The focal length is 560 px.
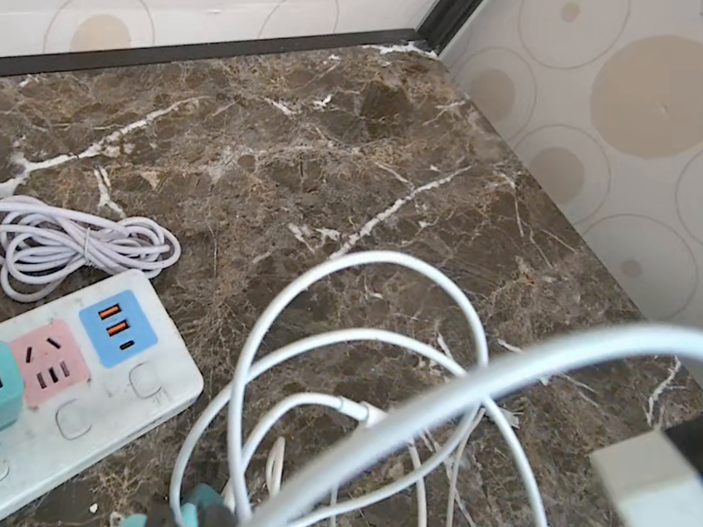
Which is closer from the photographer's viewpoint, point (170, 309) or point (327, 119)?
point (170, 309)

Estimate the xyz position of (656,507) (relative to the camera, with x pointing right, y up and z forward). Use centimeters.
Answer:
(7.0, -5.5, 16.9)

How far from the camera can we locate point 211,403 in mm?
320

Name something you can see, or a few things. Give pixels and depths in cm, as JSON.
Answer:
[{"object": "long strip", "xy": [137, 392], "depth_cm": 27.4}, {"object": "pink socket", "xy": [53, 370], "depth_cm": 25.5}]

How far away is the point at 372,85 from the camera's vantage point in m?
0.575

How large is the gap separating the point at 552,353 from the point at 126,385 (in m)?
0.224

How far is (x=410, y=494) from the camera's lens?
37.3 centimetres

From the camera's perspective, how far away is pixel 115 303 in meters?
0.289

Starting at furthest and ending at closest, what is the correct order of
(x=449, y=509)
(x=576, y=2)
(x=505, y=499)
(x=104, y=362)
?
1. (x=576, y=2)
2. (x=505, y=499)
3. (x=449, y=509)
4. (x=104, y=362)

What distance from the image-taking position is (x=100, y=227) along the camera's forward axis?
1.087 ft

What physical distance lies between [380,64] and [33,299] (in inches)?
16.99

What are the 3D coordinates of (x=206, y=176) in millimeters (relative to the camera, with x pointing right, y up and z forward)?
(-110, 62, 407)

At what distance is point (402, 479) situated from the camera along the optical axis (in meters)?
0.372

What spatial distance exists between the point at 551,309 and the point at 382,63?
0.893 feet

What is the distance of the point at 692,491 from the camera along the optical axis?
6.60 inches

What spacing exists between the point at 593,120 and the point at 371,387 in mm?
407

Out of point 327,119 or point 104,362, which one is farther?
point 327,119

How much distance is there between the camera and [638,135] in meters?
0.636
